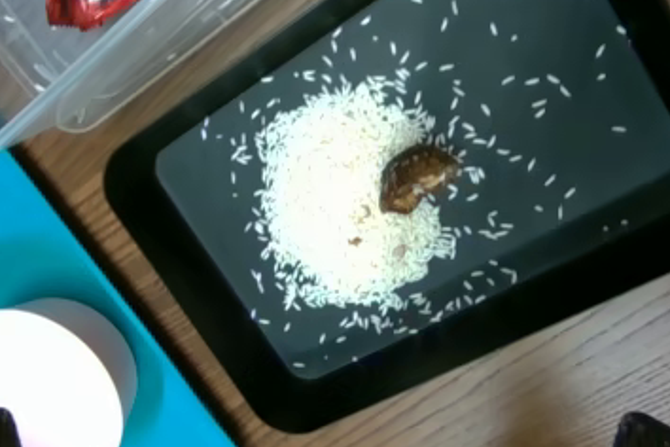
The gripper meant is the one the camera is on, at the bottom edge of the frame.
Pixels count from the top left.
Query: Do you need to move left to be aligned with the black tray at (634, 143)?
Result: no
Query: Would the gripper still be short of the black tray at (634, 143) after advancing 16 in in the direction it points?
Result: no
